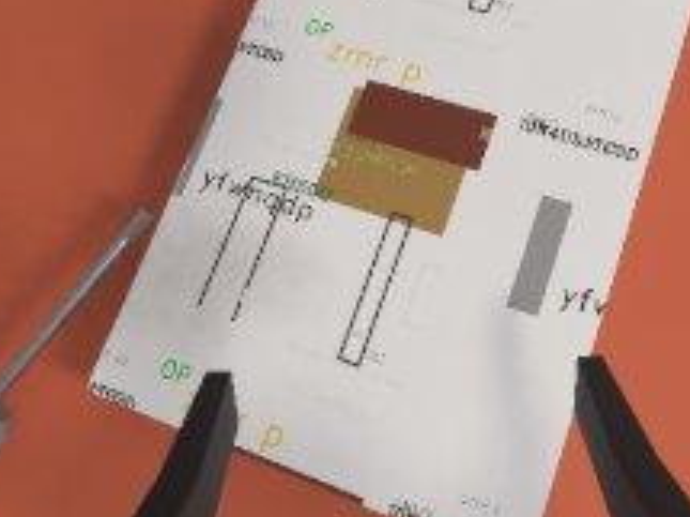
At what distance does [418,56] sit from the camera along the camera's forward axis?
8.88 inches

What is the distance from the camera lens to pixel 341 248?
21.9 cm

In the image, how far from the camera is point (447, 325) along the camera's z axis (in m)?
0.21

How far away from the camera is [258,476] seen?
0.23 m

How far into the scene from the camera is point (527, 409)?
7.84 inches
